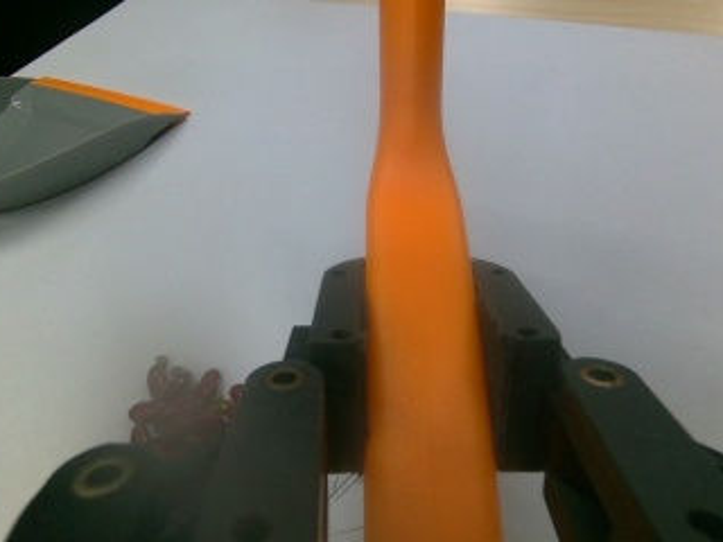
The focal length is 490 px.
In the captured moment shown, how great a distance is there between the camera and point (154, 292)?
23.4 cm

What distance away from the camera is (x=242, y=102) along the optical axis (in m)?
0.327

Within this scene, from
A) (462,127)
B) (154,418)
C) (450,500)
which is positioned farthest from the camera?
(462,127)

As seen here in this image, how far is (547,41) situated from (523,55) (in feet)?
0.066

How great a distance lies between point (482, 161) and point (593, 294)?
9.1cm

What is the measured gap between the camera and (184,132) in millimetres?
319

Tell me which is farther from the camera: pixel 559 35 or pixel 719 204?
pixel 559 35

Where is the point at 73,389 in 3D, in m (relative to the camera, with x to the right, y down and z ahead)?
(-0.121, 0.050, 0.208)

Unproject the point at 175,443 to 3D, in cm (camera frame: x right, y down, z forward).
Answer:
(-6.8, 6.4, 18.1)

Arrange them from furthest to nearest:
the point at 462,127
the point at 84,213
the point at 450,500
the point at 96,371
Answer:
1. the point at 84,213
2. the point at 462,127
3. the point at 96,371
4. the point at 450,500

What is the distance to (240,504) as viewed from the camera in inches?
1.92

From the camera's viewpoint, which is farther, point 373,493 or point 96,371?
point 96,371

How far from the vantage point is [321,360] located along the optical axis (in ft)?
0.254

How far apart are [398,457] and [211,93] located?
0.328 meters

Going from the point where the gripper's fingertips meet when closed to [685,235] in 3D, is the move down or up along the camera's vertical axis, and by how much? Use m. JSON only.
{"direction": "up", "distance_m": 0.020}

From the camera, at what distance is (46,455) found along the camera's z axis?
0.192m

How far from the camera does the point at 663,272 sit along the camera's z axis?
186mm

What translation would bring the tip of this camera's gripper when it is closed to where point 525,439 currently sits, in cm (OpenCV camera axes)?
(1.4, 2.0, -3.6)

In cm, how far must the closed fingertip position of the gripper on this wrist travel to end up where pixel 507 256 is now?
10.7

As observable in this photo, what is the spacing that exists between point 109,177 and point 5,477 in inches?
7.07

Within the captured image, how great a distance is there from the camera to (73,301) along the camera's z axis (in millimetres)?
242

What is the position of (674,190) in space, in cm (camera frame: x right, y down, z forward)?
(13.6, -3.5, 20.9)

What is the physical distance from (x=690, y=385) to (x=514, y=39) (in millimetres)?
237

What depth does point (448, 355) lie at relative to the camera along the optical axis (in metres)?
0.082

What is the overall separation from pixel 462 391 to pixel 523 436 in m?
0.012

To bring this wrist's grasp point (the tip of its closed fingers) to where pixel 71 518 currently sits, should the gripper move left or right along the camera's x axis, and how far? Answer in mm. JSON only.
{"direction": "left", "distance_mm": 41}

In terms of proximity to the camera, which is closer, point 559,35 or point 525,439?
point 525,439
